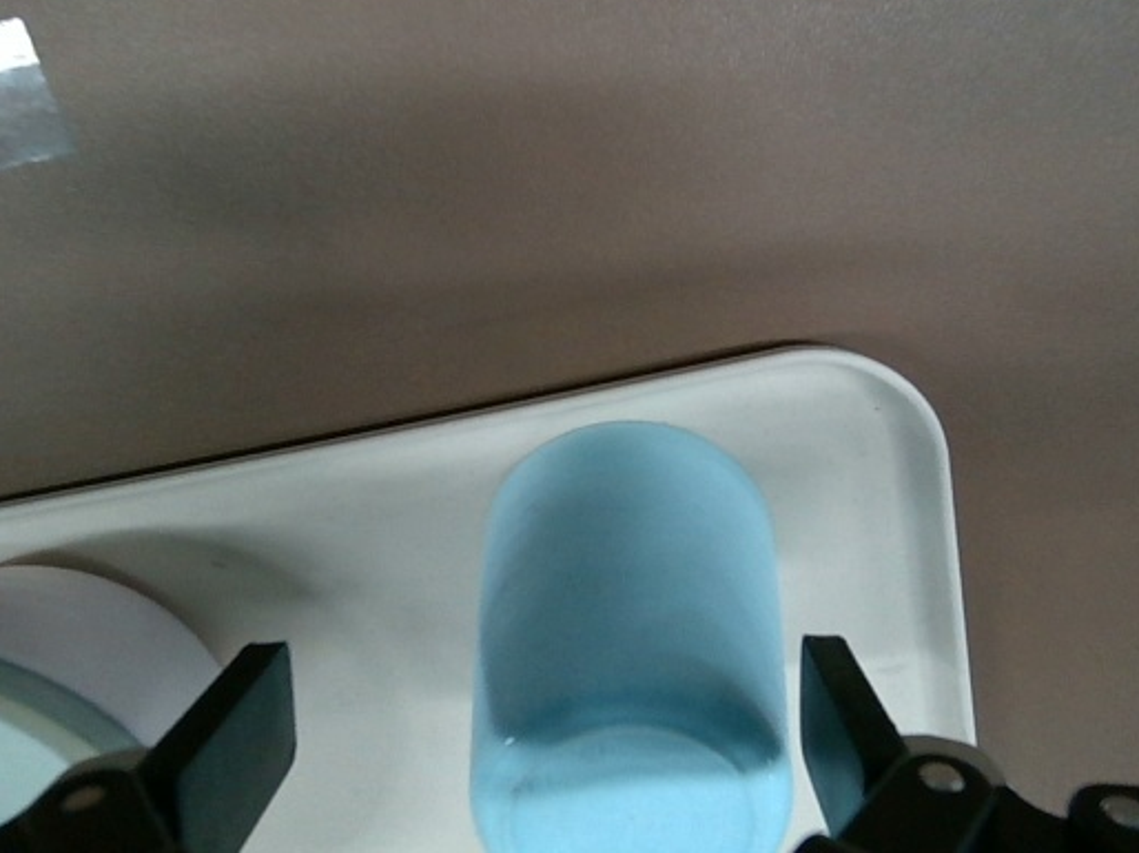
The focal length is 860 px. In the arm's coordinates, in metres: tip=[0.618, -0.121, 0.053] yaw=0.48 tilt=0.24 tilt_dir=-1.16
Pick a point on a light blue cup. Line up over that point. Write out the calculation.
Light blue cup: at (630, 674)
Where the gripper would land: (551, 655)
Offset right in the picture ≈ 0.015 m
Offset up in the picture ≈ 0.013 m, ignoring height (the point only appears below the landing spot because of the viewpoint)
Picture right, in the arm's axes = (cos(yaw), sin(yaw)) = (cos(0.48), sin(0.48)) = (0.887, 0.462)
Picture up, in the arm's axes = (-sin(yaw), cos(yaw)) = (-0.462, 0.887)
Move = offset right × picture right + offset up × picture up = 0.015 × (0.887, 0.462) + 0.013 × (-0.462, 0.887) = (0.007, 0.018) m
Target = tip + move = (0.618, -0.121) + (0.007, 0.018) = (0.625, -0.103) m
Distance to move = √(0.007² + 0.018²) = 0.019 m
Lined up already (within 0.02 m)? 0.019 < 0.02, so yes
